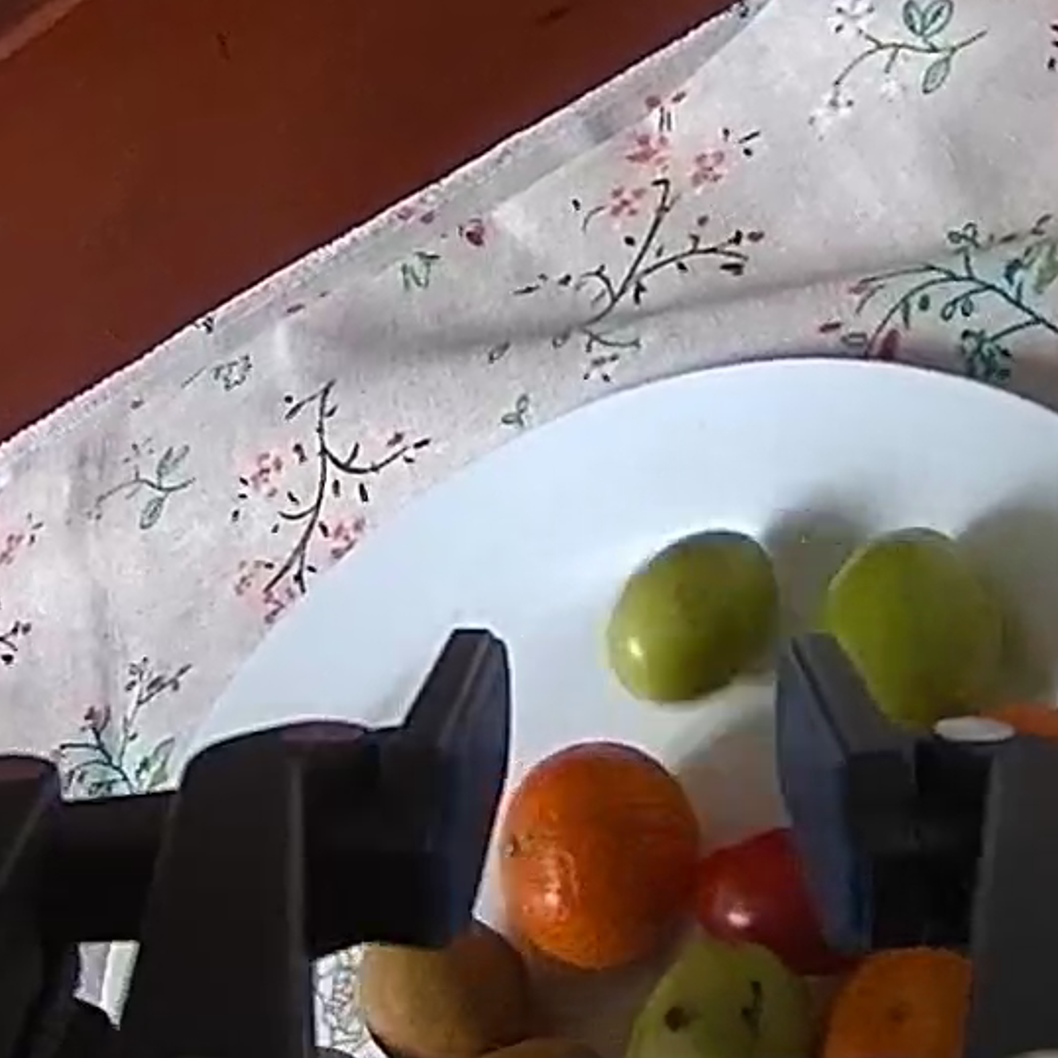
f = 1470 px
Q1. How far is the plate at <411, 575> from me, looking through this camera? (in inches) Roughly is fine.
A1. around 11 inches

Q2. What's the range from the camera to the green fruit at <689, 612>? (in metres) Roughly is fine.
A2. around 0.23 metres

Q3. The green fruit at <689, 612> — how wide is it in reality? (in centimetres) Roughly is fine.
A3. around 3 centimetres

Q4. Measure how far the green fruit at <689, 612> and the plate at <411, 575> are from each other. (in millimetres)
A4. around 66 millimetres

